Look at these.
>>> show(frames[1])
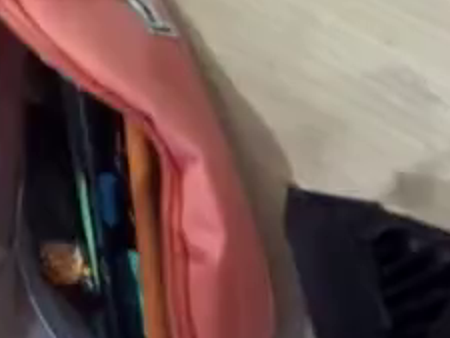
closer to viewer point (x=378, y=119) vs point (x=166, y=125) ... point (x=166, y=125)
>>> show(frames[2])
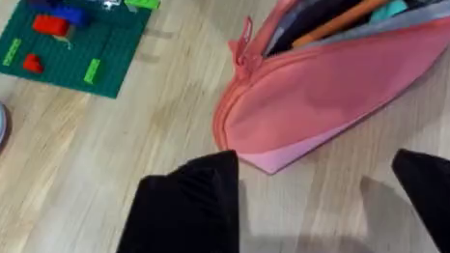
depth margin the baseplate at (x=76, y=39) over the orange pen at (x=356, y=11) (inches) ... 4
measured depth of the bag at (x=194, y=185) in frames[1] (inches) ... 10
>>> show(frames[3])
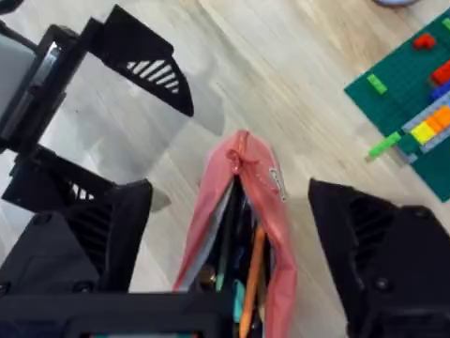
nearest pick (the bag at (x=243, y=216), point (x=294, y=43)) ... bag at (x=243, y=216)
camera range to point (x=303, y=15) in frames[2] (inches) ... 11
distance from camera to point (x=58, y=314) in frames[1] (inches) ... 12
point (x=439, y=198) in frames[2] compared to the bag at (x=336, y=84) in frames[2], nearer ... point (x=439, y=198) in frames[2]
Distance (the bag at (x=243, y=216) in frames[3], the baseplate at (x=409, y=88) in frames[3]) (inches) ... 9
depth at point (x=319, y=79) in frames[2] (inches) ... 9
